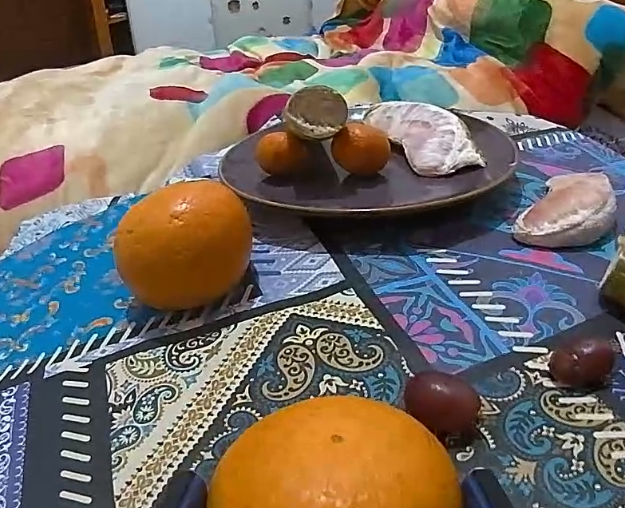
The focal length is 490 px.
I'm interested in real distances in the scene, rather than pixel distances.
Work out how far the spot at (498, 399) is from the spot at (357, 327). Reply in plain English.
From the spot at (498, 399) to the spot at (357, 327) it is 66 millimeters.
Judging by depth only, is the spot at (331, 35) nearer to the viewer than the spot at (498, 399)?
no
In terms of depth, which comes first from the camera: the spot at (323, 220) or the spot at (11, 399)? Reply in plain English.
In the comparison between the spot at (323, 220) and the spot at (11, 399), the closer to the camera is the spot at (11, 399).
